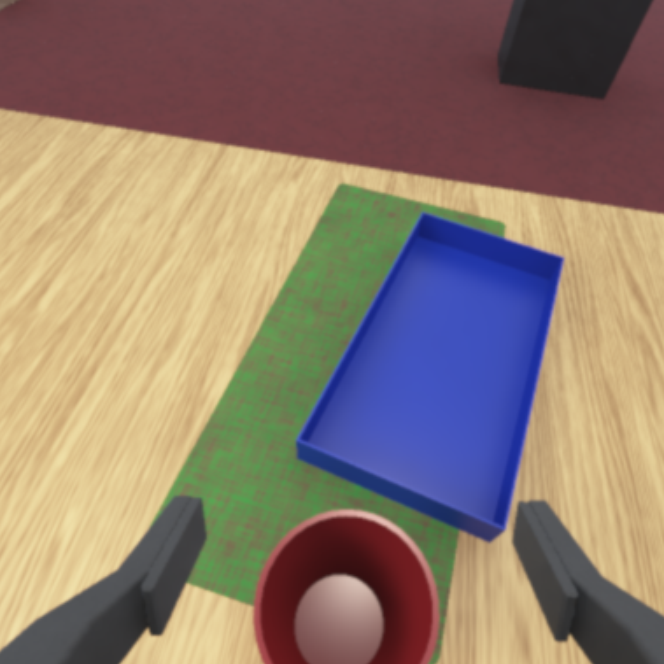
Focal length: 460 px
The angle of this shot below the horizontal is 51 degrees.
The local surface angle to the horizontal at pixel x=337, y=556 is 81 degrees.
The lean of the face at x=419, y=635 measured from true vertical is 9 degrees.
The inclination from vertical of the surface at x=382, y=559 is 9 degrees.
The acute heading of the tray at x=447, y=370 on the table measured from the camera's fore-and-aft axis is 22 degrees.
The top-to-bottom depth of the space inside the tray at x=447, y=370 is 3.0 centimeters.
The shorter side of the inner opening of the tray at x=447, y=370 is 14.6 centimeters.
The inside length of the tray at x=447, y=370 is 28.4 centimeters.
